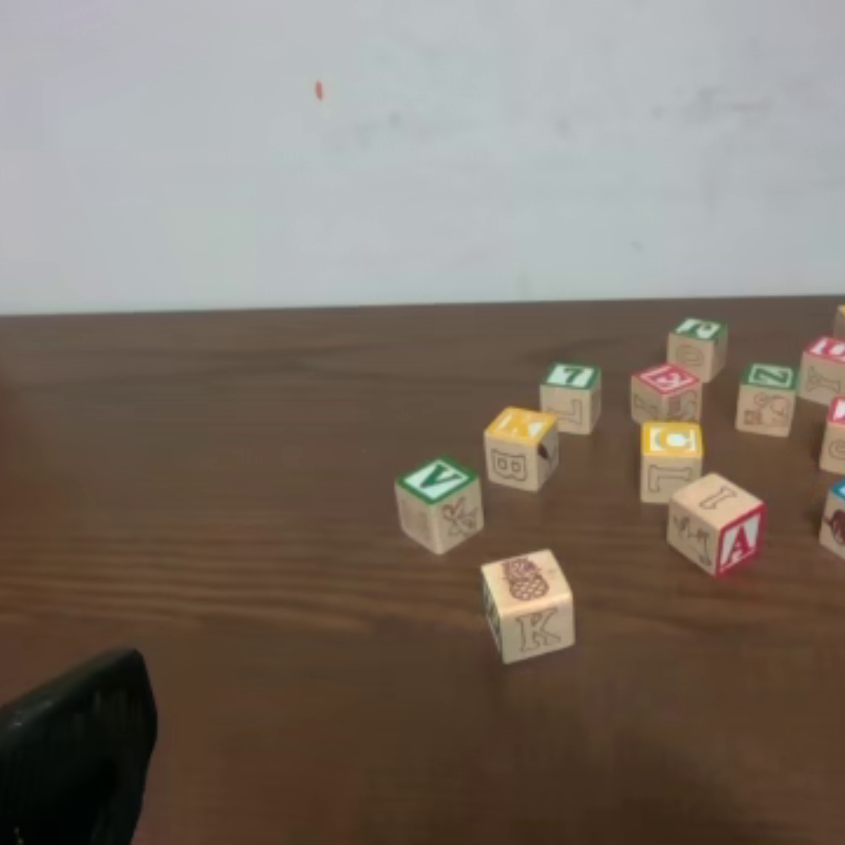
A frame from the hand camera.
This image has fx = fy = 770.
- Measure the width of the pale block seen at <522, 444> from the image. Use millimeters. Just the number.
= 37
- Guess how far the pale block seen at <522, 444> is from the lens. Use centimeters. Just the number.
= 38.8
